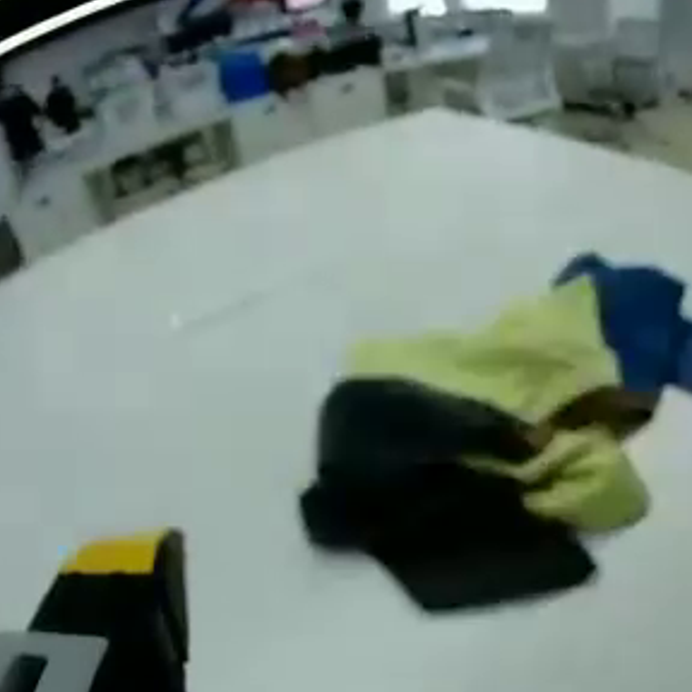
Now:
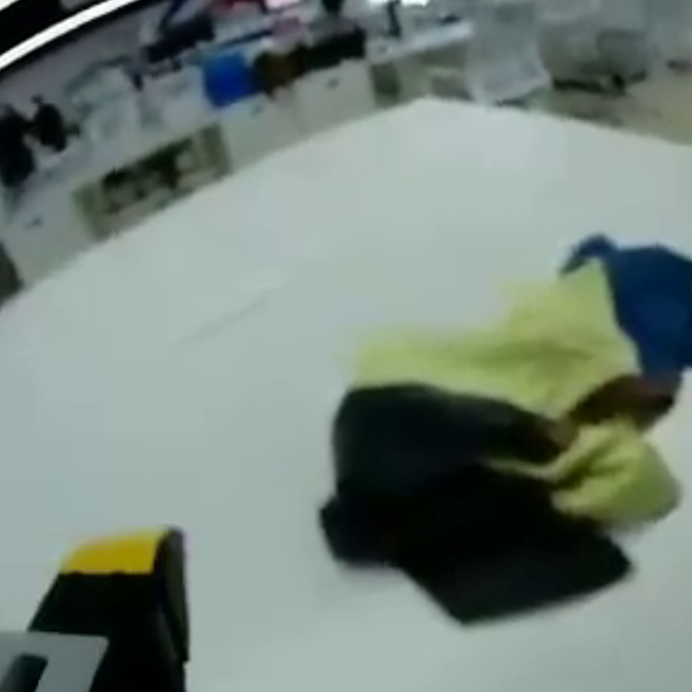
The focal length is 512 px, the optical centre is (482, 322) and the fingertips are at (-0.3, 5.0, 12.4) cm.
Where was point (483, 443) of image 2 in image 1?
[461, 441]
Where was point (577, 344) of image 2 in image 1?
[561, 354]
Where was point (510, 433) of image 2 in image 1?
[488, 434]
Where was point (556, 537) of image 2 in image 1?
[524, 536]
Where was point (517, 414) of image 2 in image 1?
[496, 416]
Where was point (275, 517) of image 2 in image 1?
[257, 503]
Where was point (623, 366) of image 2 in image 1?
[604, 378]
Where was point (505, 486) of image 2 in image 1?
[481, 483]
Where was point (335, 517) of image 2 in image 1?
[314, 504]
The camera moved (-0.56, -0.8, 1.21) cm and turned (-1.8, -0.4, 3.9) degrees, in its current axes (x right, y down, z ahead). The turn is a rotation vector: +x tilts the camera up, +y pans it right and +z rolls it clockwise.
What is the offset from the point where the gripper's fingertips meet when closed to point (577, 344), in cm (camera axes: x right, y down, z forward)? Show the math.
Match in image 1: (561, 354)
Lens distortion: small
With the camera's turn undone = (561, 354) rotated by (1.8, 0.4, -3.9) degrees = (566, 332)
Disparity in y = 332 - 344 = -12 px
Pixels from centre = 332 - 322 = 10 px
Depth = (focal length * move down - pixels from centre * move ahead) / disparity = (512 * (-0.8) - 10 * 1.21) / (-12) = (-409.6 - 12.1) / (-12) = -421.7 / (-12) = 35.1 cm
Right of the camera = (x - centre x) * depth / focal length = (577 - 482) * 35.1 / 512 = 6.5 cm
Down from the camera = (y - centre y) * depth / focal length = (344 - 322) * 35.1 / 512 = 1.5 cm
From the fingertips = (right, down, depth) - fingertips = (6.5, 1.5, 35.1) - (-0.3, 5.0, 12.4) = (6.8, -3.5, 22.7) cm
Would the fingertips close on that exact spot? no
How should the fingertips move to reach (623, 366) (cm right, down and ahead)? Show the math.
Match in image 1: (604, 378)
Lens distortion: small
With the camera's turn undone = (604, 378) rotated by (1.8, 0.4, -3.9) degrees = (610, 353)
Disparity in x = 610 - 623 = -13 px
Pixels from centre = 610 - 482 = 128 px
Depth = (focal length * move right - pixels from centre * move ahead) / disparity = (512 * (-0.56) - 128 * 1.21) / (-13) = (-286.72 - 154.88) / (-13) = -441.6 / (-13) = 34.0 cm
Right of the camera ≈ 9.7 cm
Down from the camera ≈ 3.0 cm
From the fingertips = (right, down, depth) - fingertips = (9.7, 3.0, 34.0) - (-0.3, 5.0, 12.4) = (10.0, -2.0, 21.6) cm
Would the fingertips close on that exact spot? no
